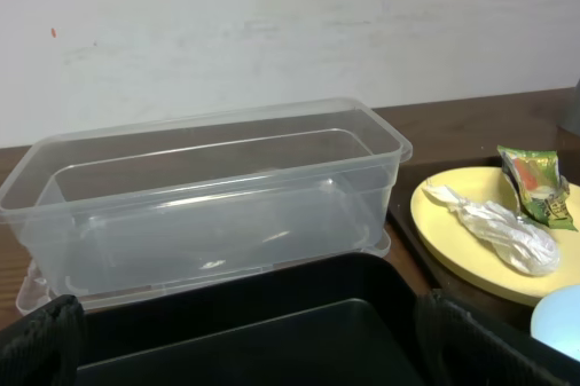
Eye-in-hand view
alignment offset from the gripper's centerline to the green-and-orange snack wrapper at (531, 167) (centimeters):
28.6 to the right, 7.9 down
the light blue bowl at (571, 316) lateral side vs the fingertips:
right
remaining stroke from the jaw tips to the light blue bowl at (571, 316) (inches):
3.8
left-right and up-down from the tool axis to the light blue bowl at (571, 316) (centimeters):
20.1 to the right, 10.3 down
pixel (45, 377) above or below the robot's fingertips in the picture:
below
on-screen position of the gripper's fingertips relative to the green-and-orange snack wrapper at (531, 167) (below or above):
below
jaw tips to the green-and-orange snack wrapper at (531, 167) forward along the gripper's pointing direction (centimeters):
26.9
